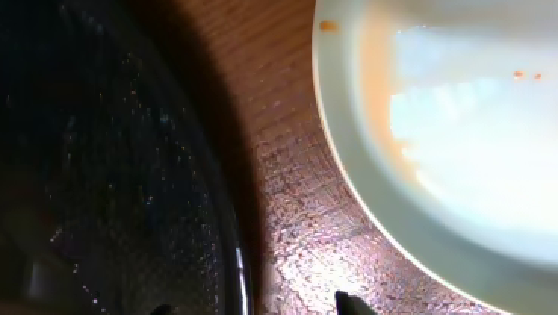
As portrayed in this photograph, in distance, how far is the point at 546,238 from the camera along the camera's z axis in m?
0.181

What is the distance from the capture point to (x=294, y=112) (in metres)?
0.192

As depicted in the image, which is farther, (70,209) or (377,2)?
(70,209)

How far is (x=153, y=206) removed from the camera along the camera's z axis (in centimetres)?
21.3

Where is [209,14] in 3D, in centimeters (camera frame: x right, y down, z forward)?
(-2.7, -5.5, 18.9)

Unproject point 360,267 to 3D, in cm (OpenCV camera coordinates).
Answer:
(3.3, 4.5, 20.3)

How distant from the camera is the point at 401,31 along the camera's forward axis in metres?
0.173

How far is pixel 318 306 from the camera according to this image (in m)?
0.212

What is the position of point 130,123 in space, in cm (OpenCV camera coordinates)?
(-6.3, -1.4, 20.5)

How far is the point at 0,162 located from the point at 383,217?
178 millimetres

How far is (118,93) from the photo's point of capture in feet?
0.663

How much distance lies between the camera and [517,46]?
0.167 meters

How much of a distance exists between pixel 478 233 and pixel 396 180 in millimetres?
35

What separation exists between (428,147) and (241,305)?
0.101 m

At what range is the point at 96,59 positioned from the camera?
200mm

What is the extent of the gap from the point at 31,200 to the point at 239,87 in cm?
11.9

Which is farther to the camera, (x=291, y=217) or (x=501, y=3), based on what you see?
(x=291, y=217)

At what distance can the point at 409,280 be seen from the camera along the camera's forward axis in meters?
0.200

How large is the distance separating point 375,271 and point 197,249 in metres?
0.076

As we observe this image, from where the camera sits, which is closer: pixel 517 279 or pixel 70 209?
pixel 517 279
